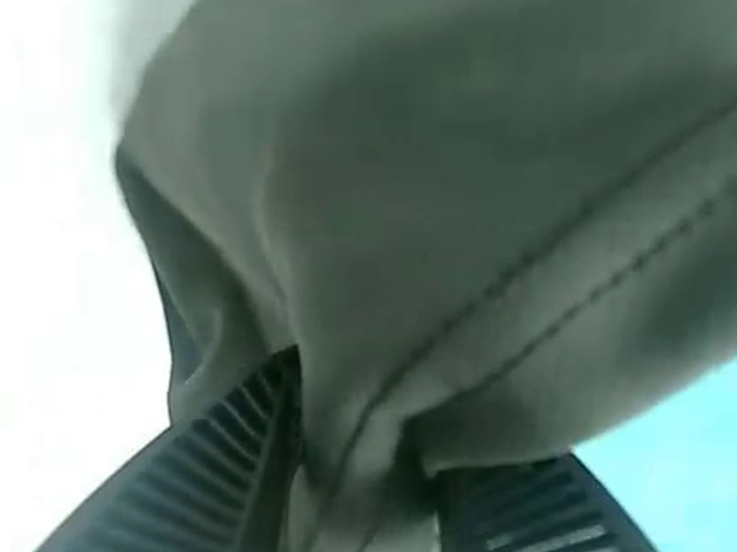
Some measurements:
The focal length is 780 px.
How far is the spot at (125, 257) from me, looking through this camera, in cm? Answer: 24.2 centimeters.
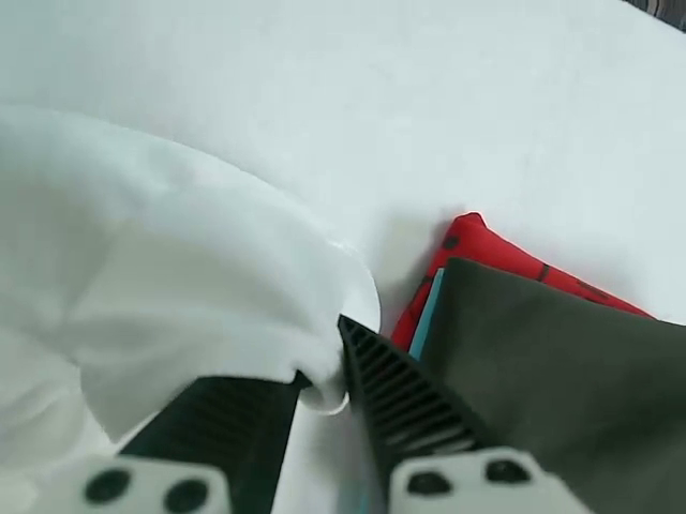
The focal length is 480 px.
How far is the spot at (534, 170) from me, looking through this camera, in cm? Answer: 26.7 centimeters.
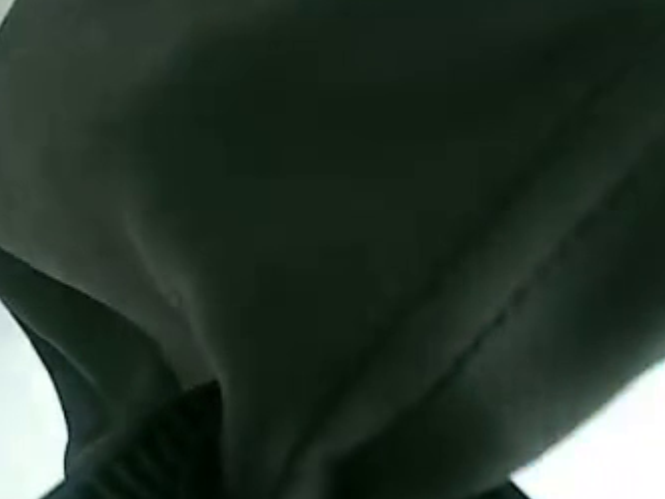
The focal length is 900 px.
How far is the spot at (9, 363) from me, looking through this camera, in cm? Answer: 25.5 centimeters.
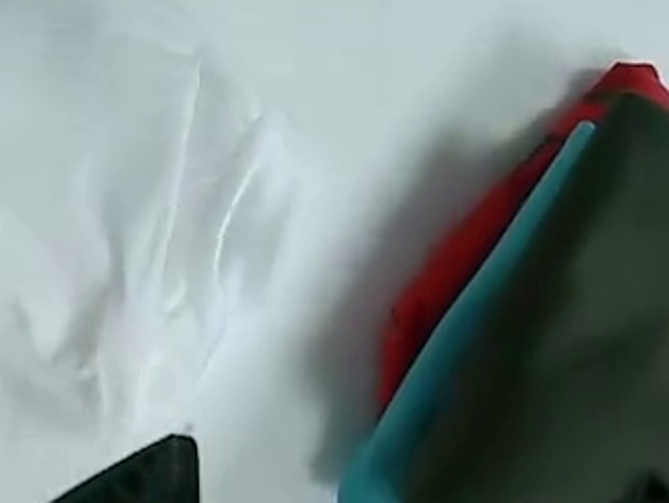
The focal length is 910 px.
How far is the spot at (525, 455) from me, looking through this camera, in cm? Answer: 22.6 centimeters.
